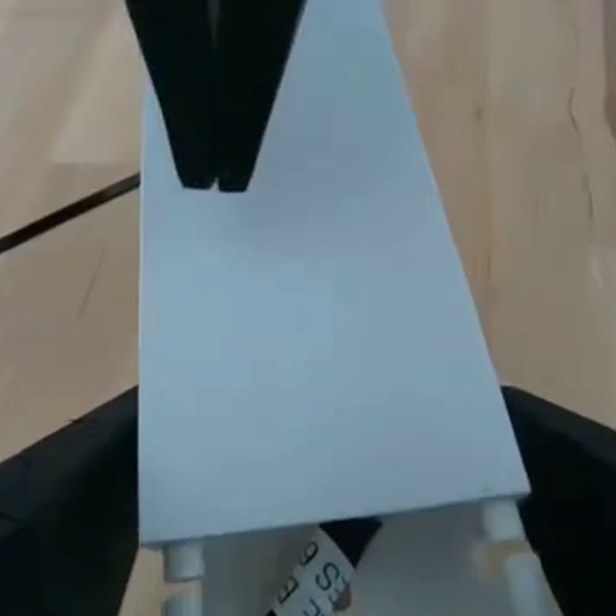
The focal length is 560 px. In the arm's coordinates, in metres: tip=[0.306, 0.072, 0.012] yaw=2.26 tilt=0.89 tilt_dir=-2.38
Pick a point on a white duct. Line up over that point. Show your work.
White duct: pixel (314, 328)
Spot straight below the gripper: (334, 416)
Offset right in the picture ≈ -0.003 m
Offset up in the picture ≈ 0.006 m
Picture right, in the arm's axes = (cos(yaw), sin(yaw)) = (cos(2.26), sin(2.26)) = (-0.636, 0.772)
Picture up, in the arm's axes = (-sin(yaw), cos(yaw)) = (-0.772, -0.636)
Move = offset right * picture right + offset up * picture up = -0.003 * (-0.636, 0.772) + 0.006 * (-0.772, -0.636) = (-0.003, -0.006) m
Target = tip + move = (0.306, 0.072) + (-0.003, -0.006) = (0.303, 0.066) m
Distance to move = sqrt((-0.003)^2 + (-0.006)^2) = 0.007 m
Lined up to begin with (within 0.02 m)? 0.007 < 0.02, so yes
